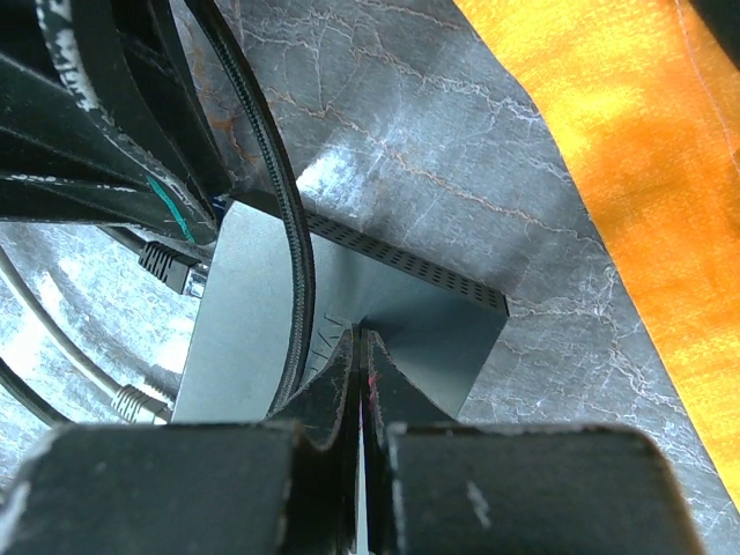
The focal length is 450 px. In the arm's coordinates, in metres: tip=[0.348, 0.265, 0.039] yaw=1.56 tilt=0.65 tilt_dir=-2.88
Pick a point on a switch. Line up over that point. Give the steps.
Switch: at (451, 335)
Spot straight below the gripper: (377, 314)
Gap right in the picture ~ 0.029 m
Gap up in the picture ~ 0.003 m
Picture right, in the arm's axes = (cos(yaw), sin(yaw)) = (cos(1.56), sin(1.56)) = (0.011, 1.000)
Picture up, in the arm's axes = (-sin(yaw), cos(yaw)) = (-1.000, 0.011)
Move = gap right * picture right + gap up * picture up = 0.029 * (0.011, 1.000) + 0.003 * (-1.000, 0.011) = (-0.003, 0.029) m
Goal = tip + move = (0.348, 0.265) + (-0.003, 0.029) = (0.345, 0.294) m
Distance to move = sqrt((-0.003)**2 + 0.029**2) = 0.029 m
Lined up already (within 0.02 m)? 0.029 >= 0.02, so no
